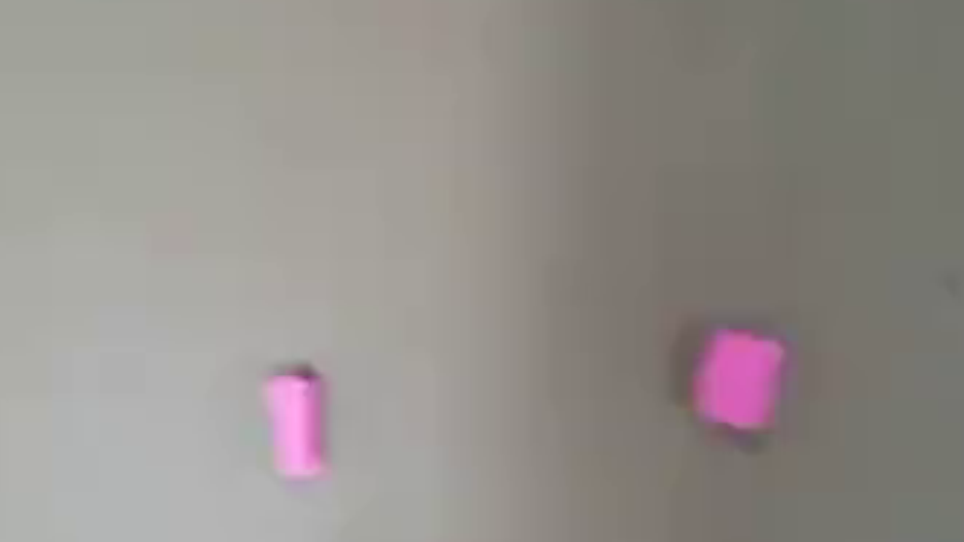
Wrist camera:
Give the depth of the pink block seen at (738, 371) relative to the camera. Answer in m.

0.407 meters from the camera.

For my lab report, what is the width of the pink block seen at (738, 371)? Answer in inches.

I'd put it at 1.2 inches.

